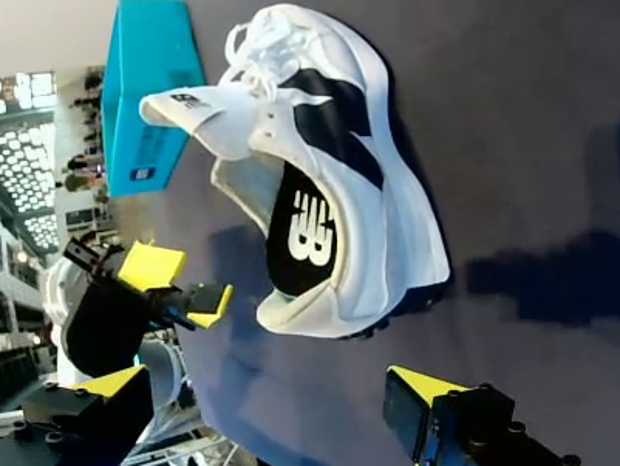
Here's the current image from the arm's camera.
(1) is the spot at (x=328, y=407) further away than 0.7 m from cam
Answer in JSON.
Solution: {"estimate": false}
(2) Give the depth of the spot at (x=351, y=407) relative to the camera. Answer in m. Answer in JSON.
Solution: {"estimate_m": 0.31}
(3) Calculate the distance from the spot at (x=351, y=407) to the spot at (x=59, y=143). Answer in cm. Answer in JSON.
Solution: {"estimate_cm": 743}
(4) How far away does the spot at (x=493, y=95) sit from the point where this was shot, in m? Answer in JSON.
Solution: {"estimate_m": 0.17}
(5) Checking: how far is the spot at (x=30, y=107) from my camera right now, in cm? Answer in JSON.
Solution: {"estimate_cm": 432}
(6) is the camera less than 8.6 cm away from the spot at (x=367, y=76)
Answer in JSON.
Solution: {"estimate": false}
